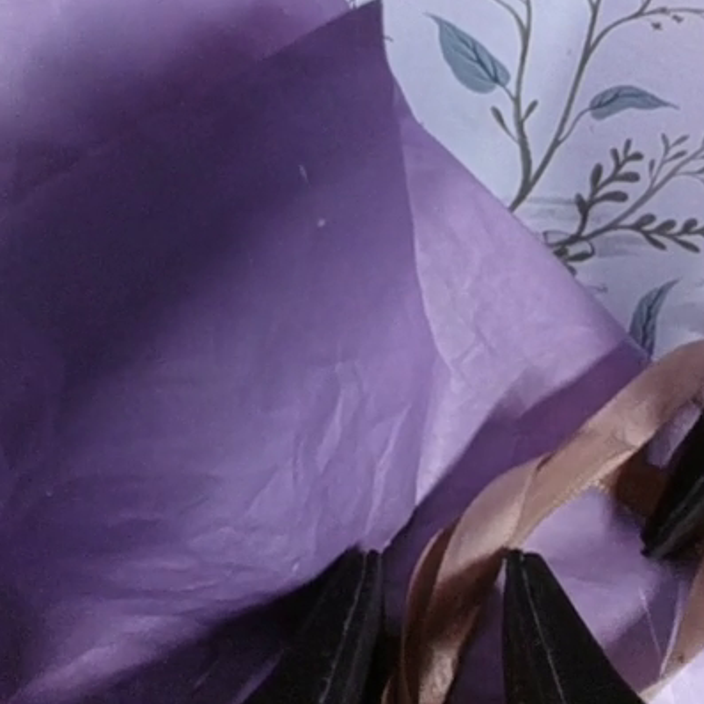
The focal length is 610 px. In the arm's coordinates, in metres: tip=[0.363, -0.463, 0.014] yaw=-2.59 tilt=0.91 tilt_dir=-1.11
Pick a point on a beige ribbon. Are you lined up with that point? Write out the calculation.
Beige ribbon: at (460, 563)
Spot straight below the gripper: (443, 577)
Error right in the image ~ 0.002 m
Error up in the image ~ 0.003 m
Image right, in the arm's axes = (cos(yaw), sin(yaw)) = (cos(-2.59), sin(-2.59)) = (-0.852, -0.524)
Image up, in the arm's axes = (-sin(yaw), cos(yaw)) = (0.524, -0.852)
Move = error right * image right + error up * image up = 0.002 * (-0.852, -0.524) + 0.003 * (0.524, -0.852) = (0.000, -0.004) m
Goal = tip + move = (0.363, -0.463) + (0.000, -0.004) = (0.363, -0.467) m
Length of the move = sqrt(0.000**2 + (-0.004)**2) = 0.004 m
Lined up (within 0.02 m)? 0.004 < 0.02, so yes
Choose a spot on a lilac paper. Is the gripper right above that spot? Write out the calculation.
Lilac paper: at (15, 609)
Spot straight below the gripper: (443, 577)
Error right in the image ~ -0.062 m
Error up in the image ~ -0.010 m
Image right, in the arm's axes = (cos(yaw), sin(yaw)) = (cos(-2.59), sin(-2.59)) = (-0.852, -0.524)
Image up, in the arm's axes = (-sin(yaw), cos(yaw)) = (0.524, -0.852)
Move = error right * image right + error up * image up = -0.062 * (-0.852, -0.524) + (-0.010) * (0.524, -0.852) = (0.048, 0.041) m
Goal = tip + move = (0.363, -0.463) + (0.048, 0.041) = (0.411, -0.422) m
Length of the move = sqrt(0.048**2 + 0.041**2) = 0.063 m
Lined up (within 0.02 m)? 0.063 >= 0.02, so no
